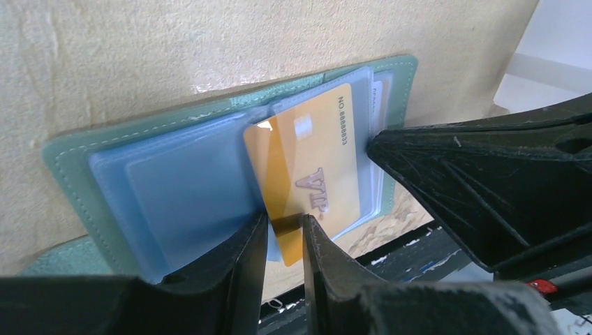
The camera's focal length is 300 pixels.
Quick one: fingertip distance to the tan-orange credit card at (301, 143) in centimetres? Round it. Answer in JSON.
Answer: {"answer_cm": 4}
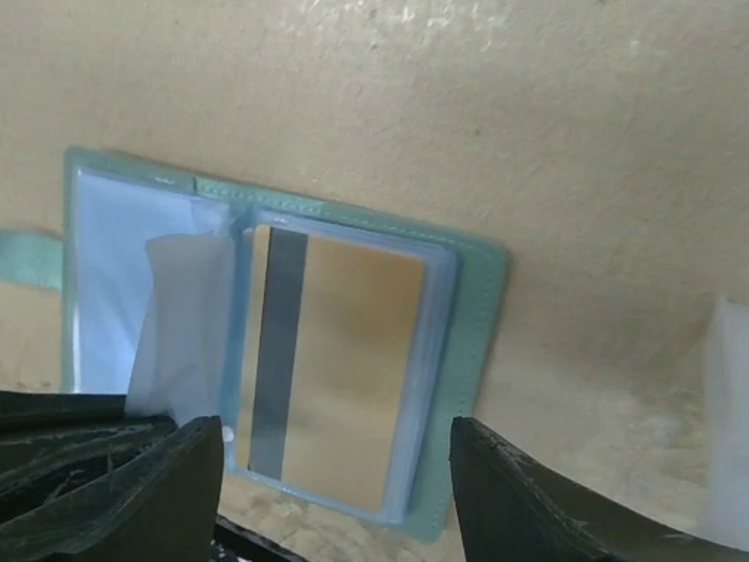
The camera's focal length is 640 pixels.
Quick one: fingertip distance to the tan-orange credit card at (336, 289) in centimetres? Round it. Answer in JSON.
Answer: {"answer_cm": 7}
